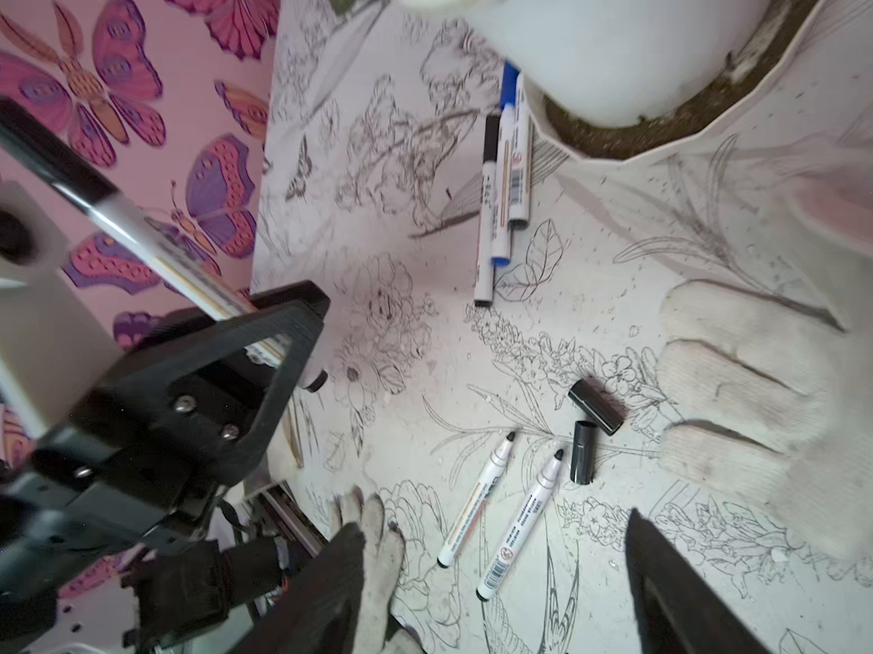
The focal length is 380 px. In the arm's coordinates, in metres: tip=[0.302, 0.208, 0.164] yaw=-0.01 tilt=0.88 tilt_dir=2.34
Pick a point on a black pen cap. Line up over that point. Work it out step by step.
Black pen cap: at (587, 398)
Going straight down, the gripper lands at: (663, 450)
Error right in the image ≈ -0.040 m
Error up in the image ≈ 0.025 m
Image right, in the arm's axes = (cos(yaw), sin(yaw)) = (cos(-0.01), sin(-0.01)) = (1.000, -0.010)
Image up, in the arm's axes = (-sin(yaw), cos(yaw)) = (0.010, 1.000)
Move = error right × image right + error up × image up = -0.040 × (1.000, -0.010) + 0.025 × (0.010, 1.000) = (-0.040, 0.025) m
New position = tip + move = (0.302, 0.208) + (-0.040, 0.025) = (0.262, 0.233) m
Length of the move = √((-0.040)² + 0.025²) = 0.047 m
Lined up already (within 0.02 m)? 0.047 ≥ 0.02, so no
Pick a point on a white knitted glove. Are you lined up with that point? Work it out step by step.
White knitted glove: at (846, 412)
Going straight down, the gripper lands at: (663, 450)
Error right in the image ≈ 0.075 m
Error up in the image ≈ 0.024 m
Image right, in the arm's axes = (cos(yaw), sin(yaw)) = (cos(-0.01), sin(-0.01)) = (1.000, -0.010)
Image up, in the arm's axes = (-sin(yaw), cos(yaw)) = (0.010, 1.000)
Move = error right × image right + error up × image up = 0.075 × (1.000, -0.010) + 0.024 × (0.010, 1.000) = (0.075, 0.023) m
New position = tip + move = (0.302, 0.208) + (0.075, 0.023) = (0.377, 0.231) m
Length of the move = √(0.075² + 0.023²) = 0.078 m
Lined up (within 0.02 m)? 0.078 ≥ 0.02, so no
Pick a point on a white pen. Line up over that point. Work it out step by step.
White pen: at (498, 461)
Going straight down, the gripper lands at: (663, 450)
Error right in the image ≈ -0.111 m
Error up in the image ≈ -0.019 m
Image right, in the arm's axes = (cos(yaw), sin(yaw)) = (cos(-0.01), sin(-0.01)) = (1.000, -0.010)
Image up, in the arm's axes = (-sin(yaw), cos(yaw)) = (0.010, 1.000)
Move = error right × image right + error up × image up = -0.111 × (1.000, -0.010) + (-0.019) × (0.010, 1.000) = (-0.111, -0.018) m
New position = tip + move = (0.302, 0.208) + (-0.111, -0.018) = (0.191, 0.190) m
Length of the move = √((-0.111)² + (-0.018)²) = 0.112 m
Lined up already (within 0.02 m)? 0.112 ≥ 0.02, so no
